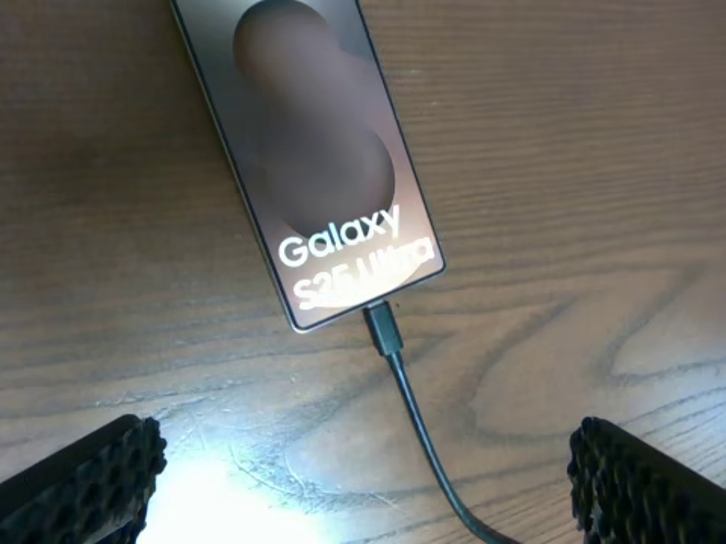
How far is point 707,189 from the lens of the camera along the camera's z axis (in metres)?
0.315

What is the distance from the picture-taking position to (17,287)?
0.176 meters

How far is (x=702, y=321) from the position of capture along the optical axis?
311 millimetres

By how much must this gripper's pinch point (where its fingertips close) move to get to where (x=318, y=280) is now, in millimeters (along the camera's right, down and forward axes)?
(-19, -30, 113)

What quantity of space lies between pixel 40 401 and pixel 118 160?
0.306 ft

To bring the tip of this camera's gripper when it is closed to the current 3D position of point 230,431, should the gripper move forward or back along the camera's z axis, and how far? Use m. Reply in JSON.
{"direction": "forward", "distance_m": 0.107}

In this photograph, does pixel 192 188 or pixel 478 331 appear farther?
pixel 478 331

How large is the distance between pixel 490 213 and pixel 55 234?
19.3cm

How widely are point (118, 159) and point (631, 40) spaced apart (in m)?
0.292

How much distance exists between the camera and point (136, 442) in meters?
0.091

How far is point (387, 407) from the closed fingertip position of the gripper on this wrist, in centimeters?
13.8

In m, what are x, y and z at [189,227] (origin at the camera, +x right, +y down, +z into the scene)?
(-0.069, -0.018, 0.198)

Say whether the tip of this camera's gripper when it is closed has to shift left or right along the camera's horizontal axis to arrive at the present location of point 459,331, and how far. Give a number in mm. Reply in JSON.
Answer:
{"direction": "right", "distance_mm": 48}

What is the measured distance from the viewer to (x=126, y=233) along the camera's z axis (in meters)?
0.189

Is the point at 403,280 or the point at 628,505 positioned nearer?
the point at 628,505

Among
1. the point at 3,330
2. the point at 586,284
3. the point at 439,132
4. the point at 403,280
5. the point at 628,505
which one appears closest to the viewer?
the point at 628,505

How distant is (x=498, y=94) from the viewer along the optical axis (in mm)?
255

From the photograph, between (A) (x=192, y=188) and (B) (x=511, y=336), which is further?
(B) (x=511, y=336)

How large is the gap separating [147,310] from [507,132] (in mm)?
194

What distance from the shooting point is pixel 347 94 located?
0.213 meters

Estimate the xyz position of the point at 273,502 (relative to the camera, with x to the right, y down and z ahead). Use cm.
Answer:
(-3.8, 9.8, 20.8)

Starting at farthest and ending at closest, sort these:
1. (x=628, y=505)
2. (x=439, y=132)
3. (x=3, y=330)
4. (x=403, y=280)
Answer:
(x=439, y=132)
(x=403, y=280)
(x=3, y=330)
(x=628, y=505)

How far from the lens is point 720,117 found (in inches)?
12.68

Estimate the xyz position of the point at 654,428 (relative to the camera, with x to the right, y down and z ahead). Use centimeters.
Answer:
(17.7, 9.5, 29.4)

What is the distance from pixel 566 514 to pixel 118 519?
0.256 m

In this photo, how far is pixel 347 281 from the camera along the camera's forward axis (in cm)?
21.2

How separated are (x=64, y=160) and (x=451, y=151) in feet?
0.551
